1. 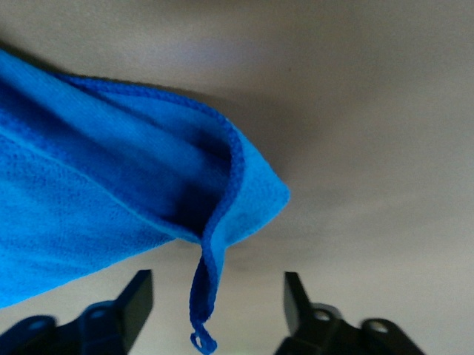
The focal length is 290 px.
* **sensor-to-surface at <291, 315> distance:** 130 mm
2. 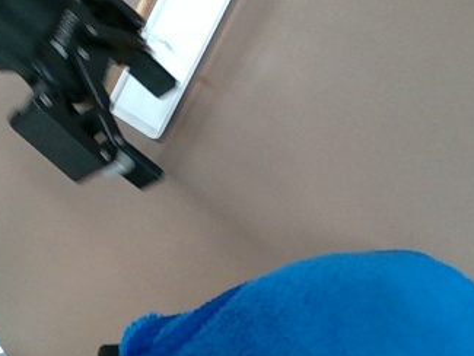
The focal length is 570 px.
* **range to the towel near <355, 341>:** 181 mm
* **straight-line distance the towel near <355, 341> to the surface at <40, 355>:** 711 mm
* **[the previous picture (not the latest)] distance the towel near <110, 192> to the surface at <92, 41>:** 65 mm
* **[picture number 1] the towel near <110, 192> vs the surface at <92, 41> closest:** The surface at <92, 41>
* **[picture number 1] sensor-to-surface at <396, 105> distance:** 122 mm
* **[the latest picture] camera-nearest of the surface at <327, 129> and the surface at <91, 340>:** The surface at <327, 129>
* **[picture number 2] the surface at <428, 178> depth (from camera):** 570 mm
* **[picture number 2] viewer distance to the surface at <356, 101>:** 617 mm
